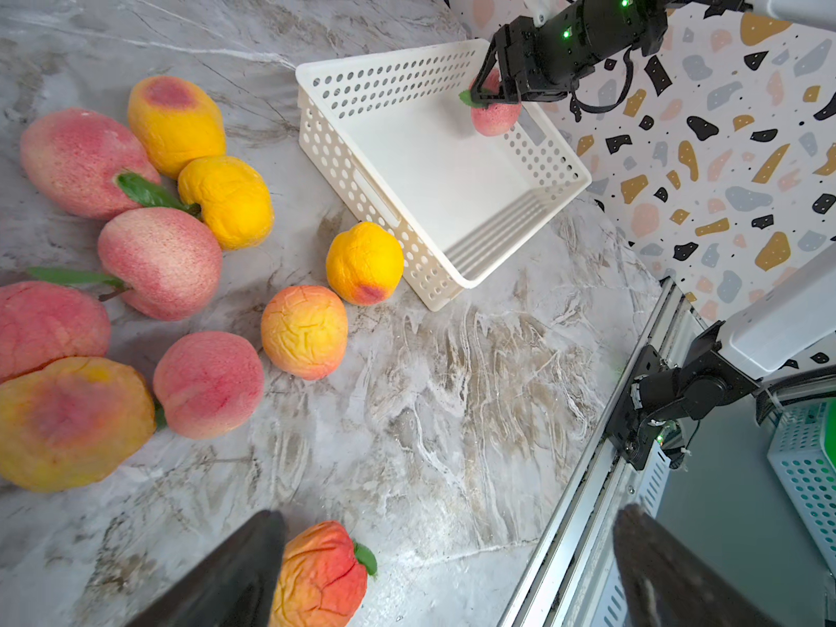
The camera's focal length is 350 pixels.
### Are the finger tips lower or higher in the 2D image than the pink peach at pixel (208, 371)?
In the 2D image, the finger tips appear lower than the pink peach at pixel (208, 371).

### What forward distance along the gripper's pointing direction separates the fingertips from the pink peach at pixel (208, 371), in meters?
Counting only the direction the gripper points, the pink peach at pixel (208, 371) is ahead of the jaw tips by 0.122 meters.

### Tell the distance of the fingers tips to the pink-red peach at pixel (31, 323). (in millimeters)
The gap from the gripper tips to the pink-red peach at pixel (31, 323) is around 262 millimeters.

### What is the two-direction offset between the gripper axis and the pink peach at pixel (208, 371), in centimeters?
Aligning the claw with the pink peach at pixel (208, 371) in the tool frame takes 15.0 centimeters to the left and 3.5 centimeters down.

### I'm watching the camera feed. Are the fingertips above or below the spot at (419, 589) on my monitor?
In the photo, the fingertips are above the spot at (419, 589).

